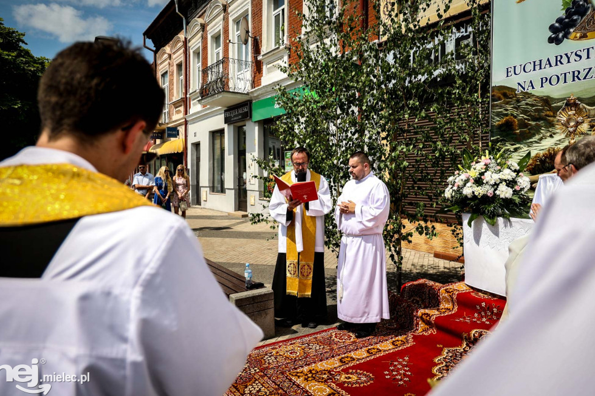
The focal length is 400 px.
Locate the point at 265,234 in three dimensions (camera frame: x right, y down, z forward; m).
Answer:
(-0.89, 1.02, 11.30)

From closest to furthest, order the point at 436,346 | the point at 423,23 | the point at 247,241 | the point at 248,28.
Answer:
the point at 436,346, the point at 423,23, the point at 247,241, the point at 248,28

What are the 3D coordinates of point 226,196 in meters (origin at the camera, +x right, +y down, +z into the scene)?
(-2.82, -0.06, 16.04)

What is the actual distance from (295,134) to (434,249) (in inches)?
170

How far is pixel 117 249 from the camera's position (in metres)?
0.84

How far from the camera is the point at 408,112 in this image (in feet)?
17.8

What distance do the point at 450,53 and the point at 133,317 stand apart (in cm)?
541

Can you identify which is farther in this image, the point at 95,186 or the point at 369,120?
the point at 369,120

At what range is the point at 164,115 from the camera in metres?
22.7

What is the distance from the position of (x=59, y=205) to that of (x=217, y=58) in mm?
17227

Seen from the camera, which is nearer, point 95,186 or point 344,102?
point 95,186

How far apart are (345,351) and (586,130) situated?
13.5ft

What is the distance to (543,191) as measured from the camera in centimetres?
458

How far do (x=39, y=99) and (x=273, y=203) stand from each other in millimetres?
4153

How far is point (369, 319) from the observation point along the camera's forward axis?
450cm

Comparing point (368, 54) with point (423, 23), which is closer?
point (368, 54)

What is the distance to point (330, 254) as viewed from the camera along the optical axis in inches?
342

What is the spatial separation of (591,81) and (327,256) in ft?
17.7

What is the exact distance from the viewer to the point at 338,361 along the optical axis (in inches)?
153

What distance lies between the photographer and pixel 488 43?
18.8ft

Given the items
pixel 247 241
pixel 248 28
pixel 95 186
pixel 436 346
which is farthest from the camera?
pixel 248 28

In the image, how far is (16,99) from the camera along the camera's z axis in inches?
651

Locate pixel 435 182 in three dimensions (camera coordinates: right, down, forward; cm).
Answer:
(200, -23, 583)
